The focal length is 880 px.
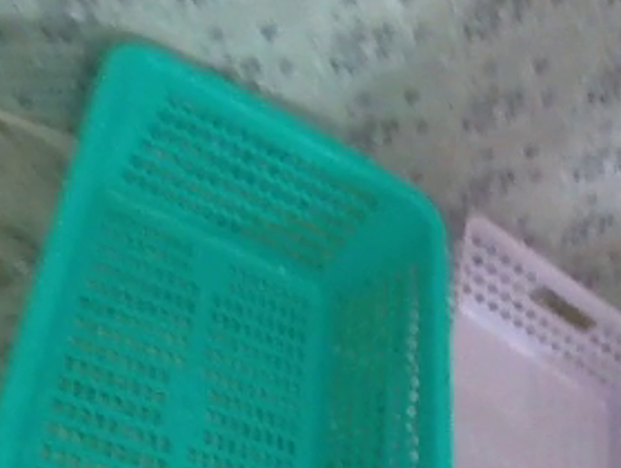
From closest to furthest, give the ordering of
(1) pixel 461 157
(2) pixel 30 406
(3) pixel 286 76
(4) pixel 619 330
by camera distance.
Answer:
(2) pixel 30 406, (3) pixel 286 76, (1) pixel 461 157, (4) pixel 619 330

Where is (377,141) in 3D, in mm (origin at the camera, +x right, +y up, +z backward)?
(48, 66, -659)

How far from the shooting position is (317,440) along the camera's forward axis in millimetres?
592

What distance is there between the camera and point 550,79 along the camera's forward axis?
0.623 m

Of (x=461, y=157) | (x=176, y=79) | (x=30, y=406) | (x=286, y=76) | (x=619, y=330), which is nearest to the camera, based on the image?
(x=30, y=406)

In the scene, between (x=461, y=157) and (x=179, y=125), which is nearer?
(x=179, y=125)

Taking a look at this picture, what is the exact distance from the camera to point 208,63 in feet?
1.920

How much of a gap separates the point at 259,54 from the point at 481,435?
1.123ft

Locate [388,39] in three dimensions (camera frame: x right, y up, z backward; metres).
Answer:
(0.049, 0.123, -0.583)

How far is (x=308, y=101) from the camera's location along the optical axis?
0.621m

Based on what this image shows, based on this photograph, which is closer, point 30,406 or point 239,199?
point 30,406

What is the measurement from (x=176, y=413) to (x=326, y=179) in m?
0.194

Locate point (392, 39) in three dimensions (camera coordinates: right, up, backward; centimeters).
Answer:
(5.2, 12.3, -58.4)

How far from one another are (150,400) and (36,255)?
0.118 m

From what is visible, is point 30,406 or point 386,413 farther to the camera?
point 386,413

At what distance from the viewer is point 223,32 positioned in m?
0.566

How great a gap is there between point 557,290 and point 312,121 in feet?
0.849

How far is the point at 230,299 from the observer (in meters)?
0.621

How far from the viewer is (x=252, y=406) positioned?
1.904 feet

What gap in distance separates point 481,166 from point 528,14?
143 mm

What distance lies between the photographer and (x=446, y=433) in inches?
20.65

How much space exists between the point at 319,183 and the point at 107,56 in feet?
0.565

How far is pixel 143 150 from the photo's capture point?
1.965 ft
